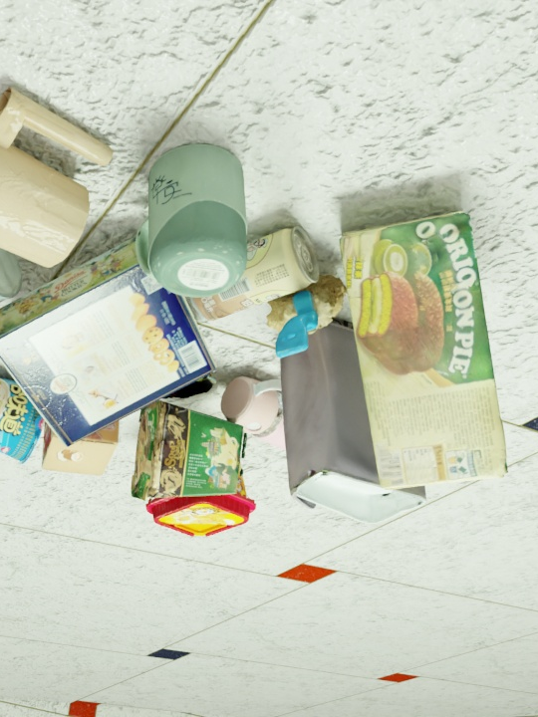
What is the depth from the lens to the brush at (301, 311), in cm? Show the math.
Opposite edges: (268, 325), (344, 286)
Real size across the line of sight ≈ 7.6 cm
Apparent size = √((344 - 268)² + (325 - 286)²) = 85 px
Focal length ≈ 910 px
Distance = focal length · real size / apparent size = 910 · 7.6 / 85 = 81.4 cm
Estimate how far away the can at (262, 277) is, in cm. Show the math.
Opposite edges: (189, 300), (316, 256)
Real size across the line of sight ≈ 12.7 cm
Apparent size = √((316 - 189)² + (300 - 256)²) = 134 px
Distance = focal length · real size / apparent size = 910 · 12.7 / 134 = 86.2 cm
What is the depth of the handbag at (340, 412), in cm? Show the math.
Opposite edges: (310, 335), (392, 517)
Real size across the line of sight ≈ 21.0 cm
Apparent size = √((392 - 310)² + (517 - 335)²) = 200 px
Distance = focal length · real size / apparent size = 910 · 21.0 / 200 = 95.5 cm
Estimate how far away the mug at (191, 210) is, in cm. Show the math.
Opposite edges: (191, 143), (191, 297)
Real size across the line of sight ≈ 13.1 cm
Apparent size = 297 - 143 = 154 px
Distance = focal length · real size / apparent size = 910 · 13.1 / 154 = 77.4 cm
